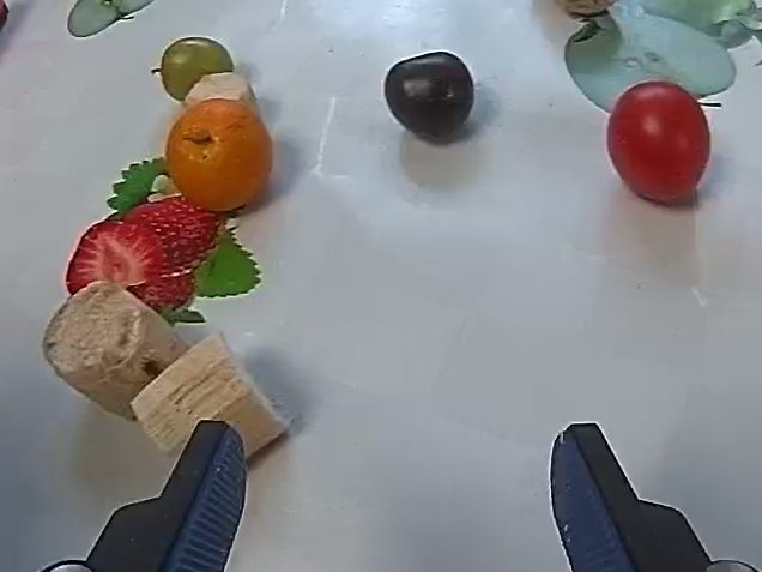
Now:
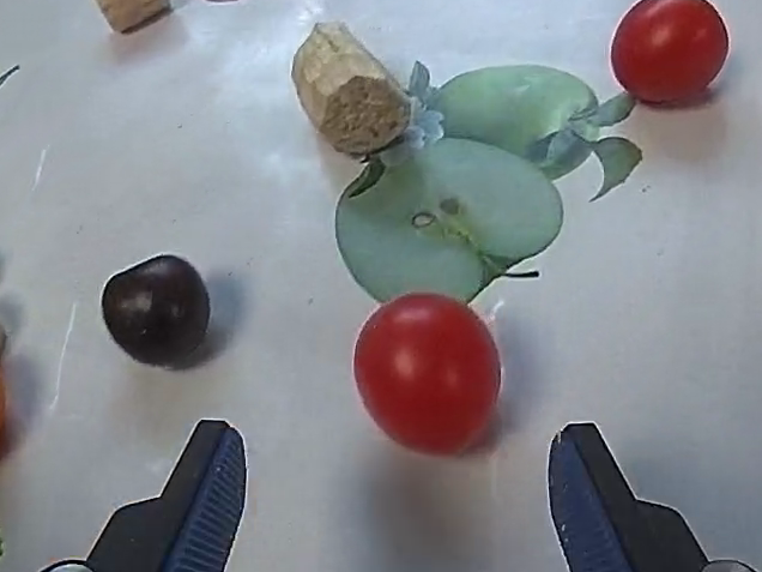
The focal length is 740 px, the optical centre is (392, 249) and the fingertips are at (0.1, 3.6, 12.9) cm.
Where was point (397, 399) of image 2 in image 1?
[642, 152]
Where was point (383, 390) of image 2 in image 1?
[633, 144]
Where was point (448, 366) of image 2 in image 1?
[680, 133]
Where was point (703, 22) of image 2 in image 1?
out of view
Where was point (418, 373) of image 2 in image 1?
[660, 133]
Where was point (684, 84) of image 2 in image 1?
out of view
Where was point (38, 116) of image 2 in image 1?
out of view
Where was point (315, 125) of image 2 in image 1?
out of view
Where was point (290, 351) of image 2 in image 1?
[536, 138]
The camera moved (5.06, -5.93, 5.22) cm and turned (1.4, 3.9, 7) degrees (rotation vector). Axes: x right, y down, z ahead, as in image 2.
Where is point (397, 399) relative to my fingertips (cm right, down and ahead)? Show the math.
In image 1: (642, 152)
Lens distortion: small
With the camera's turn undone = (642, 152) rotated by (-1.4, -3.9, -7) degrees = (574, 146)
Parallax in y = 146 − 399 = -253 px
Pixels from centre = 146 − 249 = -103 px
Depth = (focal length × move down − pixels from centre × move ahead) / parallax = (740 × (-5.93) − (-103) × 5.22) / (-253) = (-4388.2 − (-537.66)) / (-253) = -3850.54 / (-253) = 15.2 cm
Right of the camera = (x − centre x) × depth / focal length = (397 − 392) × 15.2 / 740 = 0.1 cm
Down from the camera = (y − centre y) × depth / focal length = (399 − 249) × 15.2 / 740 = 3.1 cm
Offset = (right, down, depth) − fingertips = (0.1, 3.1, 15.2) − (0.1, 3.6, 12.9) = (0.0, -0.5, 2.3) cm
If I closed now, would that point be between the fingertips? no
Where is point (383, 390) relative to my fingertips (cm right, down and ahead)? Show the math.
In image 1: (633, 144)
Lens distortion: small
With the camera's turn undone = (633, 144) rotated by (-1.4, -3.9, -7) degrees = (565, 139)
Parallax in y = 139 − 390 = -251 px
Pixels from centre = 139 − 249 = -110 px
Depth = (focal length × move down − pixels from centre × move ahead) / parallax = (740 × (-5.93) − (-110) × 5.22) / (-251) = (-4388.2 − (-574.2)) / (-251) = -3814 / (-251) = 15.2 cm
Right of the camera = (x − centre x) × depth / focal length = (383 − 392) × 15.2 / 740 = -0.2 cm
Down from the camera = (y − centre y) × depth / focal length = (390 − 249) × 15.2 / 740 = 2.9 cm
Offset = (right, down, depth) − fingertips = (-0.2, 2.9, 15.2) − (0.1, 3.6, 12.9) = (-0.3, -0.7, 2.3) cm
If I closed now, would that point be between the fingertips? no
